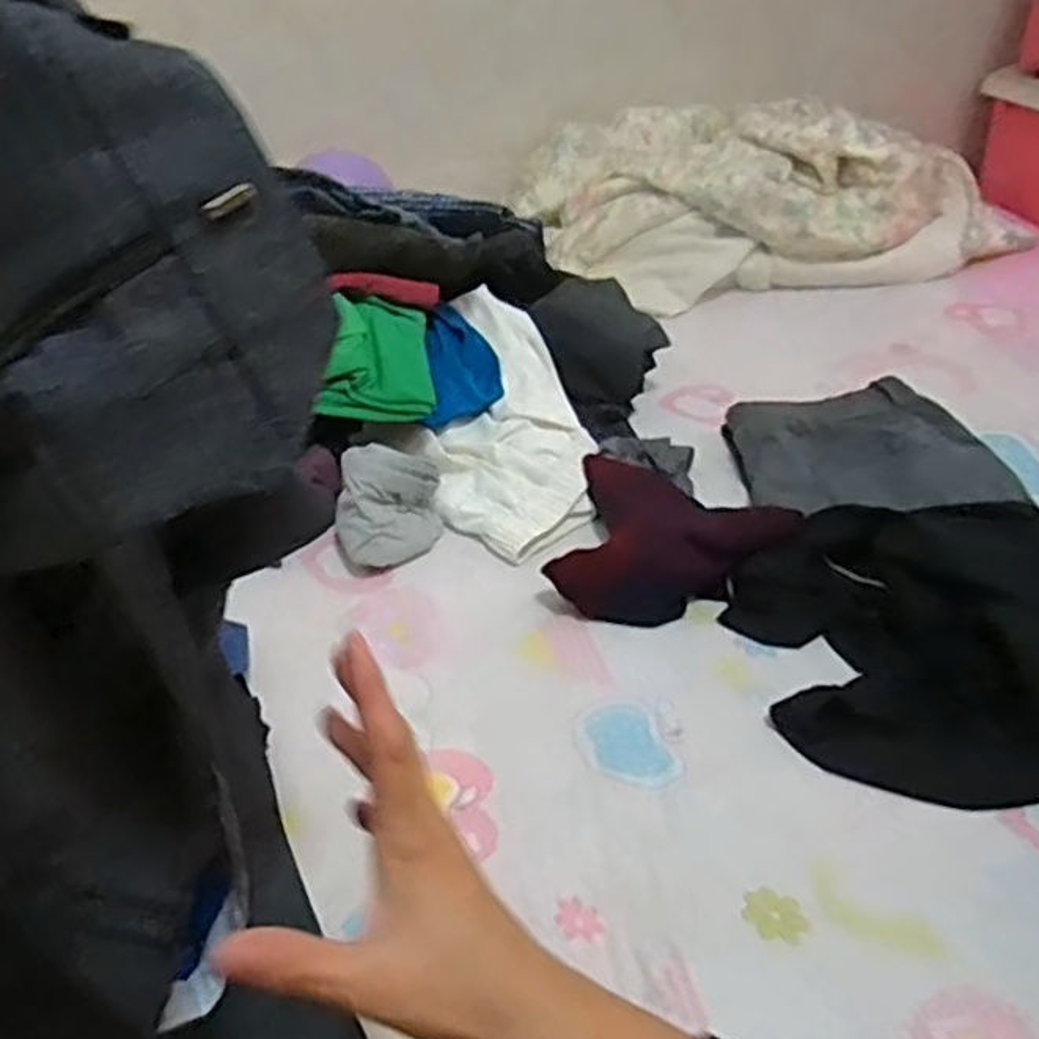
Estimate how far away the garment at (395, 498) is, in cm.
91.6
